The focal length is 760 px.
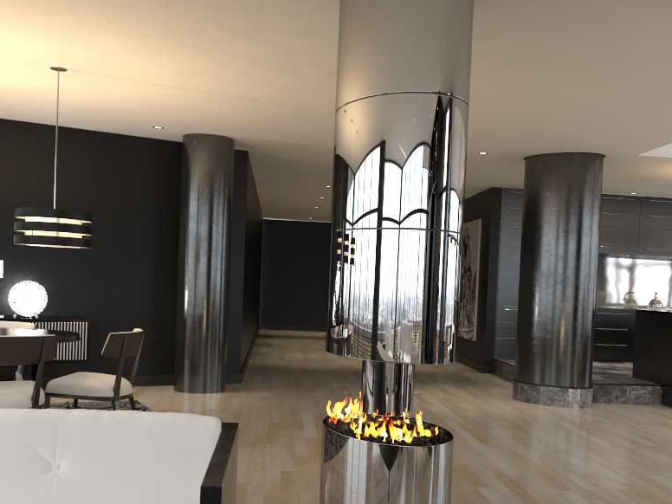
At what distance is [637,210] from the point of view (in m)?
11.3

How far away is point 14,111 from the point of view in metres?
7.58

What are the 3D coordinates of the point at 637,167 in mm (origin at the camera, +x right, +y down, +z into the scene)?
(3536, -989, 8880)

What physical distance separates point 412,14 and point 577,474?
3.30 metres

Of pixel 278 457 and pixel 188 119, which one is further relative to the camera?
pixel 188 119

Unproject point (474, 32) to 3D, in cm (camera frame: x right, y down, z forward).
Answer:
(81, -128, 455)

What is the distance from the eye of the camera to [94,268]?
8.31 meters

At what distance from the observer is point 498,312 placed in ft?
36.4

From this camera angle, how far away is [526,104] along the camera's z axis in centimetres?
619

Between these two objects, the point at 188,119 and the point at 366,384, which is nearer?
the point at 366,384

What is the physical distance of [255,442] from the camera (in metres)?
5.73

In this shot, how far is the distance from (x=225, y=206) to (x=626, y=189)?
583 cm

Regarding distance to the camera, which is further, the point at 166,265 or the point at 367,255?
the point at 166,265

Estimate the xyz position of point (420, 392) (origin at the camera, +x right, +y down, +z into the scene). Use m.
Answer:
(0.98, 1.64, 8.76)

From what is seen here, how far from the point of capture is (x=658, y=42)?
454cm

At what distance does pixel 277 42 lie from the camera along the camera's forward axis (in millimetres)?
4960

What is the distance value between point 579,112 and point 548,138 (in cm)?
117

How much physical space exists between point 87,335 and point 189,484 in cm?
574

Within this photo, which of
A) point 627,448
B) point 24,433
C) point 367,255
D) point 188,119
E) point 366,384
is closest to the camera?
point 24,433

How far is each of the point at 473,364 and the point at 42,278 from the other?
21.0 ft

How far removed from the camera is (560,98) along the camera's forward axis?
5934mm

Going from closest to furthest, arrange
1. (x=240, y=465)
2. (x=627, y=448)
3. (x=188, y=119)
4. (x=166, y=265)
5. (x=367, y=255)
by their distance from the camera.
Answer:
1. (x=367, y=255)
2. (x=240, y=465)
3. (x=627, y=448)
4. (x=188, y=119)
5. (x=166, y=265)

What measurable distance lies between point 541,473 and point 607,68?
108 inches
